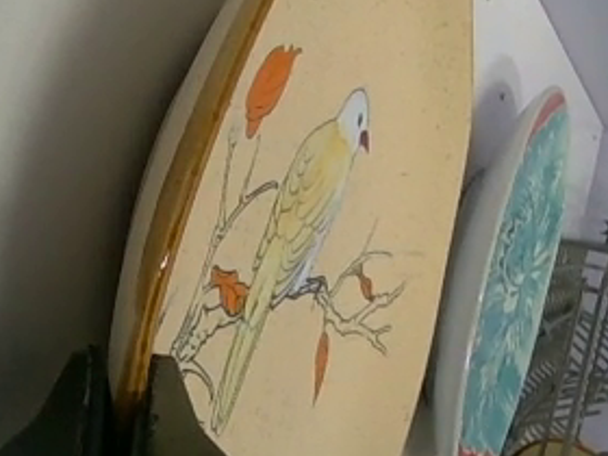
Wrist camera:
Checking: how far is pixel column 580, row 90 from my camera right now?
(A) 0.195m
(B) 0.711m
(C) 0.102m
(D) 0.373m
B

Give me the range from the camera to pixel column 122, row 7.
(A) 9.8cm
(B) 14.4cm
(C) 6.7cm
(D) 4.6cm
B

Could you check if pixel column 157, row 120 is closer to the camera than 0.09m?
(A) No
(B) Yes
A

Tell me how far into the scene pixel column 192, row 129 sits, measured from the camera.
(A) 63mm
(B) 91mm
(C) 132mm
C

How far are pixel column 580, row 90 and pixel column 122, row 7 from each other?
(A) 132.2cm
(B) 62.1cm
B

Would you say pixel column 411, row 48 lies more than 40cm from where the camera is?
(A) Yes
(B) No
B

